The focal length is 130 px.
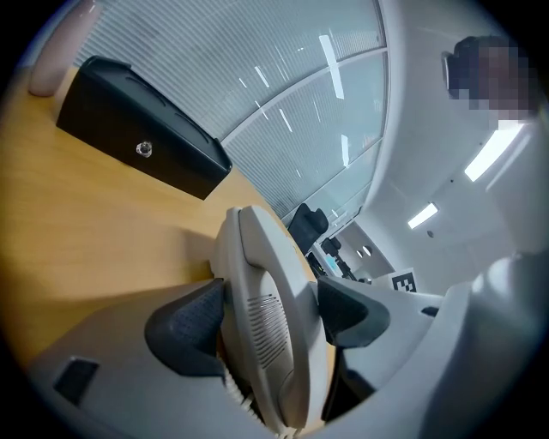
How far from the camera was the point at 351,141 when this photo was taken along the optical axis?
1.081 metres

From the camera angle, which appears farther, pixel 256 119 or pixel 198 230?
pixel 256 119

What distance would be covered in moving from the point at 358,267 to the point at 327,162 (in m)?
5.178

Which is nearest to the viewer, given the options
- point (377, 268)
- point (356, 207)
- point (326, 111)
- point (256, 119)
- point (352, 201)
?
point (256, 119)

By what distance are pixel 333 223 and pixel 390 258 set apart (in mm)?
2489

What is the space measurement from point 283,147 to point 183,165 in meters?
0.841

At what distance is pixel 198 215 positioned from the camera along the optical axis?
6.93 inches

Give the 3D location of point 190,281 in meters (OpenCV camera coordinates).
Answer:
(-0.078, 0.060, 0.102)

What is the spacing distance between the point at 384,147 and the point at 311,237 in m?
1.754

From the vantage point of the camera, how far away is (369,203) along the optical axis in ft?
10.635

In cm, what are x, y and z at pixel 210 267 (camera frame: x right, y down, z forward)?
(-7.0, 5.5, 13.2)

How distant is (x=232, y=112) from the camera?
0.543m

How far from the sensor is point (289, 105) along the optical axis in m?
0.624

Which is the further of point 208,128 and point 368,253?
point 368,253

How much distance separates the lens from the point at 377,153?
4.763 ft

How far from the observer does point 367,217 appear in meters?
3.583

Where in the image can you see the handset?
(298,314)

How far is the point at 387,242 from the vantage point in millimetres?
3198
